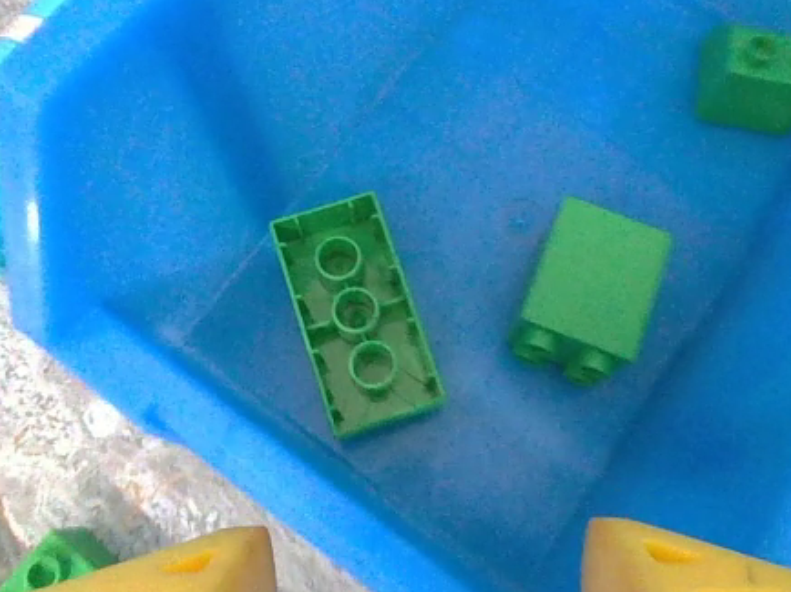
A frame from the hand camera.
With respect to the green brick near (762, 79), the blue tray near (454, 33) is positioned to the left in the frame.
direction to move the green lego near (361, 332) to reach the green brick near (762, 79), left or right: right
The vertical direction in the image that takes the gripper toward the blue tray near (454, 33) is up.
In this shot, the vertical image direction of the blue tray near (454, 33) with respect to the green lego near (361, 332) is up.
